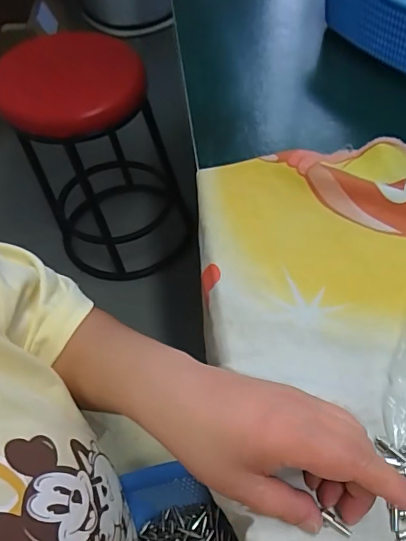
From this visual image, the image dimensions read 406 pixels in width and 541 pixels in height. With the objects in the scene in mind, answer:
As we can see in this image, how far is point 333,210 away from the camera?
380 millimetres

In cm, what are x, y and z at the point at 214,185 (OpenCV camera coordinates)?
(1.5, -7.0, 41.5)

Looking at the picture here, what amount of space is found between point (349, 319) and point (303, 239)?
89 millimetres

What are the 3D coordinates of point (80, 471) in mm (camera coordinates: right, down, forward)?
(-68, 115, 246)

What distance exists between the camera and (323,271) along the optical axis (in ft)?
1.122

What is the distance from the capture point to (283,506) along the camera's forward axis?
0.690 feet

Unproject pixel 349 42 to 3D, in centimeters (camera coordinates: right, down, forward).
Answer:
(17.4, -25.4, 54.2)

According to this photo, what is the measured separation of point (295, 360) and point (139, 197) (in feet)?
4.484

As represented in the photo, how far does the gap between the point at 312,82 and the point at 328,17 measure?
6.5 centimetres

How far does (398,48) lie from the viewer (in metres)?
0.479

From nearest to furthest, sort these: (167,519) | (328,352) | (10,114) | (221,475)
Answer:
1. (221,475)
2. (328,352)
3. (167,519)
4. (10,114)

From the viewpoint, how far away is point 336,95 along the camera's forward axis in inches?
22.55

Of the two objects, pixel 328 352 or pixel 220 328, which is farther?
pixel 220 328

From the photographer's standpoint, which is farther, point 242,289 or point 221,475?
point 242,289

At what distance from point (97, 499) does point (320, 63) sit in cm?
53.0

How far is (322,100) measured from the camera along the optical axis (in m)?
0.587

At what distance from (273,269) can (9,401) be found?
0.201 meters

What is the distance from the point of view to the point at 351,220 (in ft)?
1.218

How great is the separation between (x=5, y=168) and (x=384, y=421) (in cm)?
176.7

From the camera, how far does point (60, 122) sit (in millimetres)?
1052

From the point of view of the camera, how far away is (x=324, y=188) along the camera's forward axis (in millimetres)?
390

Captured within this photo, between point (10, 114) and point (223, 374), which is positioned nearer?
point (223, 374)

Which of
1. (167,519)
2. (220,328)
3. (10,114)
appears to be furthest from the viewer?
(10,114)
